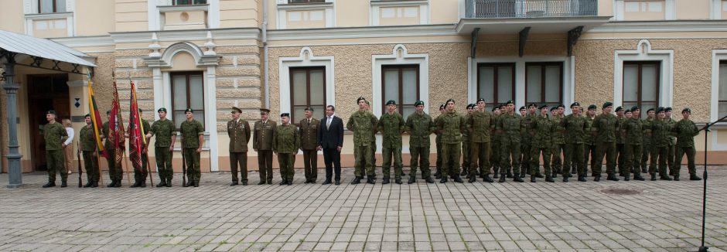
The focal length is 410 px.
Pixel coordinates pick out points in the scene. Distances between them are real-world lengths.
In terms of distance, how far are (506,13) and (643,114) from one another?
4.82 m

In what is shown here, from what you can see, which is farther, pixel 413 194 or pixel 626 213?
pixel 413 194

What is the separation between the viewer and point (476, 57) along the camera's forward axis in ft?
36.3

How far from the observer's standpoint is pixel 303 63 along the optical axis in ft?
37.5

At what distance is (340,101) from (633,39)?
312 inches

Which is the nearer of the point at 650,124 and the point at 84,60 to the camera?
the point at 650,124

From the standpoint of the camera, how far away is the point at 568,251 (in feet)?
13.6

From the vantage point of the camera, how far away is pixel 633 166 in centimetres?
908

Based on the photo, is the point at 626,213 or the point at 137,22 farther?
the point at 137,22

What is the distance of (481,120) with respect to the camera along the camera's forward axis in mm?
8898

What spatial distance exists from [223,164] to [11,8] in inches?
302

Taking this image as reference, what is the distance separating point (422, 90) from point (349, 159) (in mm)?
2772

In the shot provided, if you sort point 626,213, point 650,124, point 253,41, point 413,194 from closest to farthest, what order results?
point 626,213 < point 413,194 < point 650,124 < point 253,41

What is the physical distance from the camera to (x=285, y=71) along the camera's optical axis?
11.5 metres

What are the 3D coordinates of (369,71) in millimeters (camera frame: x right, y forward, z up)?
(159, 11297, 1493)

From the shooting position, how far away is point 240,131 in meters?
9.12

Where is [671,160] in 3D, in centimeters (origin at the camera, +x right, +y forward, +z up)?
(682, 913, -76)

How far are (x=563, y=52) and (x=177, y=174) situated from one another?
10885mm

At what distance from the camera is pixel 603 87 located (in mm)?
10961

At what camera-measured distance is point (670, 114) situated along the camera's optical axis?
10023 mm

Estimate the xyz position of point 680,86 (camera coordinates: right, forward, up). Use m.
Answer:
(8.34, 10.87, 1.05)

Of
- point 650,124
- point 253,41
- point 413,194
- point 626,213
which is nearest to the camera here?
point 626,213

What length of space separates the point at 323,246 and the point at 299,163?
288 inches
